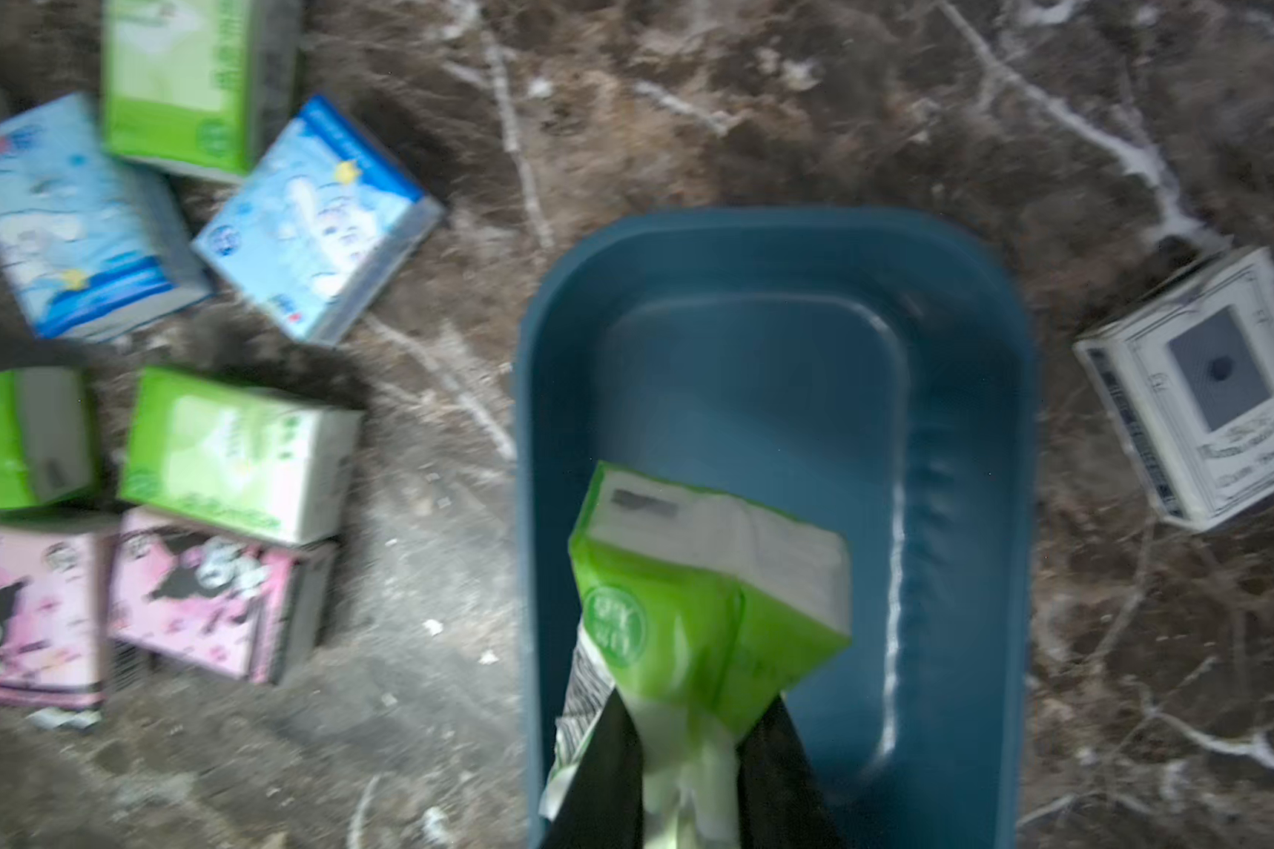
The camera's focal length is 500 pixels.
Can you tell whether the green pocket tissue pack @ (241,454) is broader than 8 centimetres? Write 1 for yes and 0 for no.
0
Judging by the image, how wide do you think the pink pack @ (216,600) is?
5.4 centimetres
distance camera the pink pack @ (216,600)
20.2 centimetres
